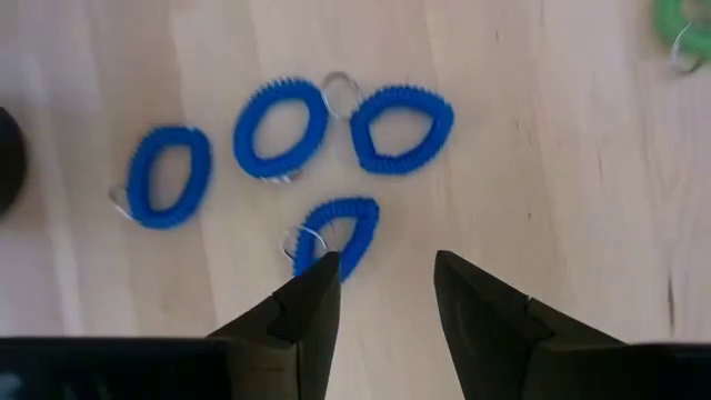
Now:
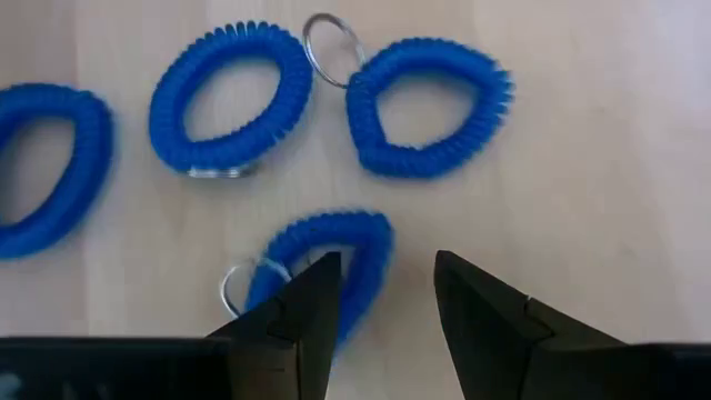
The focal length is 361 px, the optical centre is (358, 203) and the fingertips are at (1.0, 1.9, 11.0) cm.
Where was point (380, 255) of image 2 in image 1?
[372, 224]
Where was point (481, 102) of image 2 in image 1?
[434, 127]
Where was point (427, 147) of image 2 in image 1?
[400, 156]
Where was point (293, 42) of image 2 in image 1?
[316, 91]
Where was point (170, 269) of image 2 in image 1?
[251, 233]
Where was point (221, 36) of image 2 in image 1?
[271, 90]
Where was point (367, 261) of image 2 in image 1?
[363, 228]
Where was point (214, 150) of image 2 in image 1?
[274, 165]
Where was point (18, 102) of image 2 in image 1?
[159, 139]
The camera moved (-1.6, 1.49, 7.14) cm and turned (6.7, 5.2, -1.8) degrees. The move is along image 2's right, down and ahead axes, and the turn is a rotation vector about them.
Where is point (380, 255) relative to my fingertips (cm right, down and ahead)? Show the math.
Match in image 1: (372, 224)
Lens distortion: small
With the camera's turn undone = (372, 224) rotated by (-6.7, -5.2, 1.8) degrees = (338, 267)
Disparity in x = 338 − 380 = -42 px
Pixels from centre = 338 − 358 = -20 px
Depth = (focal length × move right − pixels from centre × move ahead) ÷ disparity = (361 × (-1.6) − (-20) × 7.14) ÷ (-42) = (-577.6 − (-142.8)) ÷ (-42) = -434.8 ÷ (-42) = 10.4 cm
Right of the camera = (x − centre x) × depth ÷ focal length = (380 − 358) × 10.4 ÷ 361 = 0.6 cm
Down from the camera = (y − centre y) × depth ÷ focal length = (255 − 203) × 10.4 ÷ 361 = 1.5 cm
From the fingertips = (right, down, depth) − fingertips = (0.6, 1.5, 10.4) − (1.0, 1.9, 11.0) = (-0.4, -0.4, -0.6) cm
Is that point where the fingertips would close? yes
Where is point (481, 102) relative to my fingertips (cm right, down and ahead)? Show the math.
Match in image 1: (434, 127)
Lens distortion: small
With the camera's turn undone = (434, 127) rotated by (-6.7, -5.2, 1.8) degrees = (401, 173)
Disparity in x = 401 − 481 = -80 px
Pixels from centre = 401 − 358 = 43 px
Depth = (focal length × move right − pixels from centre × move ahead) ÷ disparity = (361 × (-1.6) − 43 × 7.14) ÷ (-80) = (-577.6 − 307.02) ÷ (-80) = -884.62 ÷ (-80) = 11.1 cm
Right of the camera = (x − centre x) × depth ÷ focal length = (481 − 358) × 11.1 ÷ 361 = 3.8 cm
Down from the camera = (y − centre y) × depth ÷ focal length = (102 − 203) × 11.1 ÷ 361 = -3.1 cm
From the fingertips = (right, down, depth) − fingertips = (3.8, -3.1, 11.1) − (1.0, 1.9, 11.0) = (2.8, -5.0, 0.1) cm
Is that point where the fingertips would close? no
